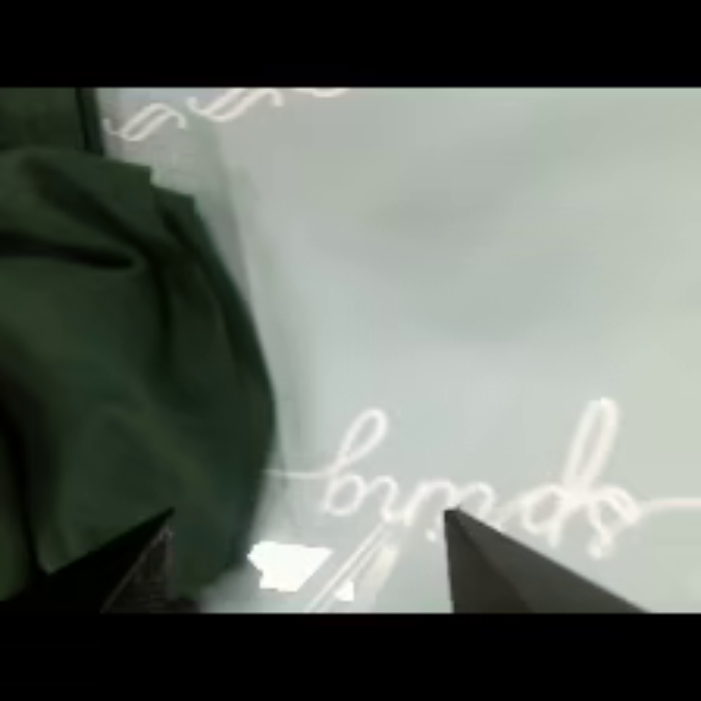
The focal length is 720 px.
What's the depth of the surface at (x=477, y=420) in this frame? Reply in plain English. Approximately 210 millimeters.
What's the depth of the surface at (x=352, y=352) in this frame? Reply in plain English. Approximately 225 millimeters.
What's the depth of the surface at (x=639, y=558) in this frame? Reply in plain English. Approximately 199 millimeters.
What's the depth of the surface at (x=226, y=521) in this frame? Reply in plain English. Approximately 262 millimeters.
What's the depth of the surface at (x=283, y=233) in this frame? Reply in plain English. Approximately 221 millimeters.
What's the depth of the surface at (x=668, y=546) in this frame? Reply in plain English. Approximately 194 millimeters.
Next, the distance between the surface at (x=668, y=546) and the surface at (x=283, y=233). Reply in plain English. It comes to 141 millimeters.
Please determine how far apart the surface at (x=352, y=352) and the surface at (x=301, y=361) are. Reply in plain English. Around 19 millimeters.
